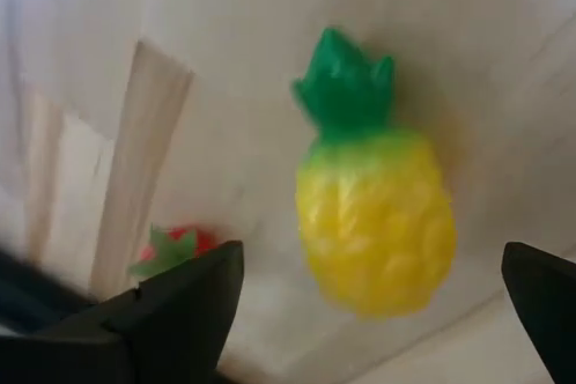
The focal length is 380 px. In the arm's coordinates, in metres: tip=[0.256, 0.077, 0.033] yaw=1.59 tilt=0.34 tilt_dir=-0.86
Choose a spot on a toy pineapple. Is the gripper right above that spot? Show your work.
Toy pineapple: at (373, 227)
Where the gripper would land: (375, 257)
Offset right in the picture ≈ -0.001 m
Offset up in the picture ≈ 0.012 m
Picture right, in the arm's axes = (cos(yaw), sin(yaw)) = (cos(1.59), sin(1.59)) = (-0.019, 1.000)
Picture up, in the arm's axes = (-sin(yaw), cos(yaw)) = (-1.000, -0.019)
Move = offset right * picture right + offset up * picture up = -0.001 * (-0.019, 1.000) + 0.012 * (-1.000, -0.019) = (-0.012, -0.001) m
Goal = tip + move = (0.256, 0.077) + (-0.012, -0.001) = (0.244, 0.076) m
Length of the move = sqrt((-0.012)^2 + (-0.001)^2) = 0.012 m
Lined up (within 0.02 m)? 0.012 < 0.02, so yes
